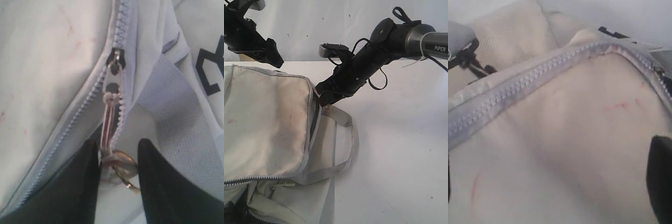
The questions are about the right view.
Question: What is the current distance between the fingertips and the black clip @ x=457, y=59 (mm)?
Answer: 162 millimeters in a straight line.

